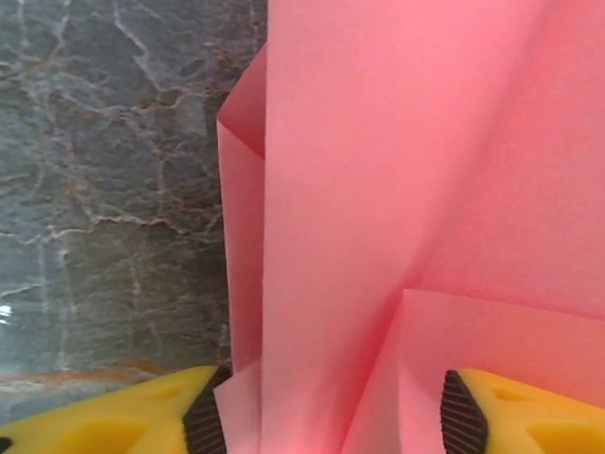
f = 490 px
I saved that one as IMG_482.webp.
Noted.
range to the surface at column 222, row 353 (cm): 10.5
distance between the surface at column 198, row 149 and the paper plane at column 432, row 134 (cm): 4.1
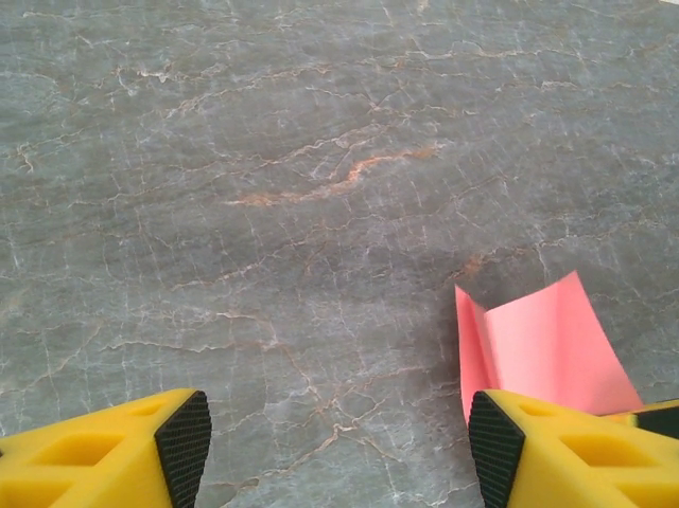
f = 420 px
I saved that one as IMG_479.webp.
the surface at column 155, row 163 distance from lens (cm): 29.3
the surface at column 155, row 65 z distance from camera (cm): 31.8
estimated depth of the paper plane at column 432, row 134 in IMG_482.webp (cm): 7.8
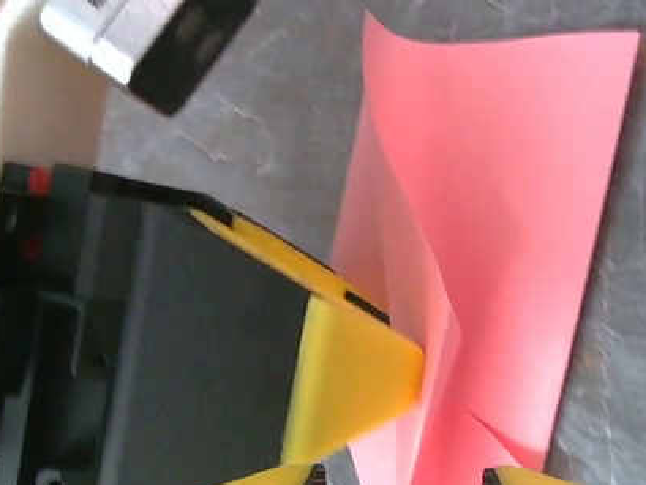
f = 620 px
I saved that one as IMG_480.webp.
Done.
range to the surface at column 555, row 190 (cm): 14.3
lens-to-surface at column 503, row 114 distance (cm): 15.7
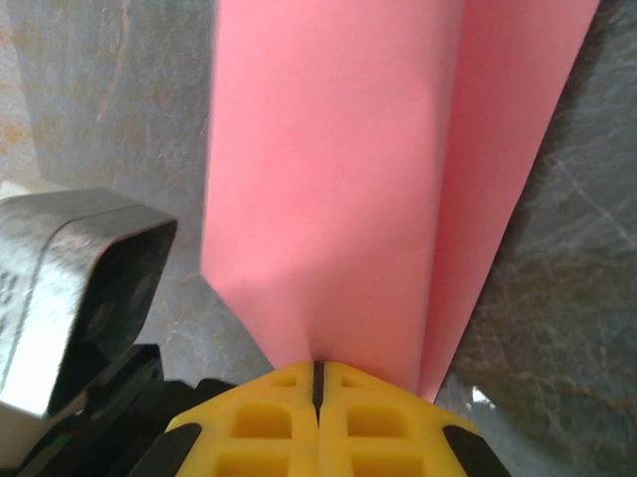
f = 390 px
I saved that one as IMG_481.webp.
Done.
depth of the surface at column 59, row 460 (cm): 9.7
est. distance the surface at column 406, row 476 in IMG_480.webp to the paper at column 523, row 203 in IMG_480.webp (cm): 7.8
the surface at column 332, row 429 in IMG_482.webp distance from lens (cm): 10.1
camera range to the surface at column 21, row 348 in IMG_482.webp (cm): 9.1
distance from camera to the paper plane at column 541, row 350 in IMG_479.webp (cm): 28.4
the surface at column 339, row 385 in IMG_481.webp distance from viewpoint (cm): 7.8
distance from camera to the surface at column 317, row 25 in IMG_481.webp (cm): 9.8
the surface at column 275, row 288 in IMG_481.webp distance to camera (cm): 10.2
